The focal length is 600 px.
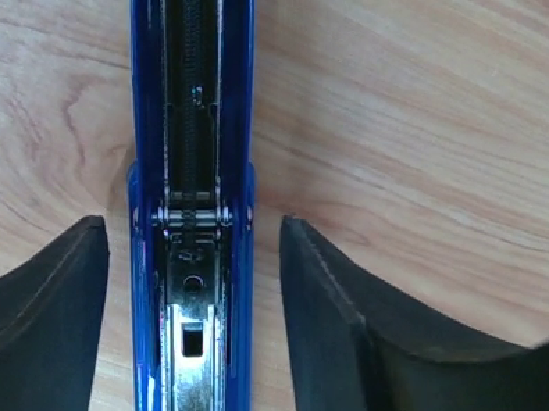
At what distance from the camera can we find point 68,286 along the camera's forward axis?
0.10m

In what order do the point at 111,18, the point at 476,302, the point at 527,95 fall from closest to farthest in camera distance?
1. the point at 111,18
2. the point at 527,95
3. the point at 476,302

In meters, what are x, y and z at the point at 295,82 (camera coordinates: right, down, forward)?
(0.005, -0.030, 0.146)

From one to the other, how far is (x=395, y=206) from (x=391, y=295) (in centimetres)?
7.0

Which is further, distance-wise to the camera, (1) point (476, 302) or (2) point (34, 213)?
(1) point (476, 302)

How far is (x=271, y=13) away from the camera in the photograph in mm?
138

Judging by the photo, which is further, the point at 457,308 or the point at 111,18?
the point at 457,308

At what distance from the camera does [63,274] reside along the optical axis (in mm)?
100

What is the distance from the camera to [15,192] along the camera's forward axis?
0.15 m

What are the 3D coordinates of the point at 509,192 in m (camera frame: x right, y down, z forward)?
(0.061, -0.004, 0.168)

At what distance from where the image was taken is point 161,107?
12.3 cm

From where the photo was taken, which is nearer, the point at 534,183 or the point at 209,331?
the point at 209,331

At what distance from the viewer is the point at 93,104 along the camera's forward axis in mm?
142

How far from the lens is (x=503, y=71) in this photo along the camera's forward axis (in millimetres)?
152

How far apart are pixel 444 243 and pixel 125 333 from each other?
0.307ft

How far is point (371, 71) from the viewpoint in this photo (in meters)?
0.15

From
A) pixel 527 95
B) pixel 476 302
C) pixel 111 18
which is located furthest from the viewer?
pixel 476 302

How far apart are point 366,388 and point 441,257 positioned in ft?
0.34

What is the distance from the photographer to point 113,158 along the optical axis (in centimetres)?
14.9

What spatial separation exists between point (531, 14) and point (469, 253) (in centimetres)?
6.5

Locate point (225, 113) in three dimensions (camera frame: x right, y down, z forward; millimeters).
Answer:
(-11, -20, 126)
